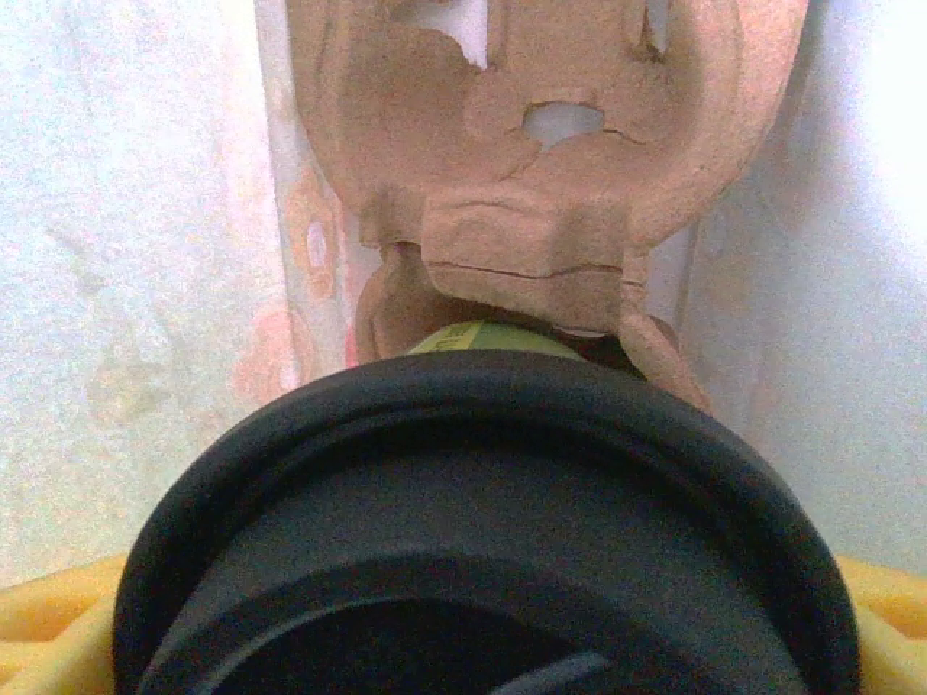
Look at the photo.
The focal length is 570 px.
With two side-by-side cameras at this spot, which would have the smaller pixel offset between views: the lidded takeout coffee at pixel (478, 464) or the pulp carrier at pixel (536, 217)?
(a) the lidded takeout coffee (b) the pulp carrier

b

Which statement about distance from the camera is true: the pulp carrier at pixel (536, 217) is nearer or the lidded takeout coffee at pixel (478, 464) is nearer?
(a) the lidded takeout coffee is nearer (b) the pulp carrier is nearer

a

